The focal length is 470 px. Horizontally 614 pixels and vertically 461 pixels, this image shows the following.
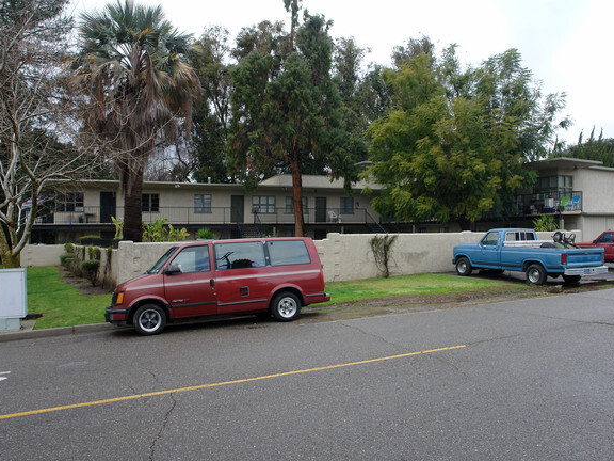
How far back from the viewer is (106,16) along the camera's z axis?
57.0ft

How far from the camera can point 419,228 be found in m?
36.7

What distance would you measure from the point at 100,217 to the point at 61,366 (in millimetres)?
25787

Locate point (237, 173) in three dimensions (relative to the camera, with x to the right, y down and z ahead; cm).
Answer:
(-455, -373, 3082)

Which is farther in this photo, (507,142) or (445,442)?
(507,142)

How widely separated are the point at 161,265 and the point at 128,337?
1520 millimetres

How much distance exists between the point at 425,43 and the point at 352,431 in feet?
143

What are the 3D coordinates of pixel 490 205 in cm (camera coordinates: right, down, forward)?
(1016, -139, 2555)

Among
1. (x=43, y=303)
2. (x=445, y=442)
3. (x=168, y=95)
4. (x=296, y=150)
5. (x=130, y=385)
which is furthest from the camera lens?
(x=296, y=150)

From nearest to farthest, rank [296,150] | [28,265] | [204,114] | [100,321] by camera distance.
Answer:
[100,321], [28,265], [296,150], [204,114]

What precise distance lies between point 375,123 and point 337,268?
14.9 meters

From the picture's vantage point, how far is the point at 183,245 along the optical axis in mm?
9694

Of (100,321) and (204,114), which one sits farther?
(204,114)

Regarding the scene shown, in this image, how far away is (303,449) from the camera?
3914 millimetres

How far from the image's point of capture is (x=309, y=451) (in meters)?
3.87

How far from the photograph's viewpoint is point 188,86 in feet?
59.1

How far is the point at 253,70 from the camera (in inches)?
1167

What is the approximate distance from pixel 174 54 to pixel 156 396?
1611cm

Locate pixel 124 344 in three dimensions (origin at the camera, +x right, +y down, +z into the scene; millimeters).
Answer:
(-3259, 2027, 8485)

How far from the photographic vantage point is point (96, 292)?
592 inches

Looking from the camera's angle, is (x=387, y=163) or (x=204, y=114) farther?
(x=204, y=114)

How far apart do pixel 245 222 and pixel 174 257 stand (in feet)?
79.3

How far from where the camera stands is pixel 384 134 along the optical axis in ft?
89.5
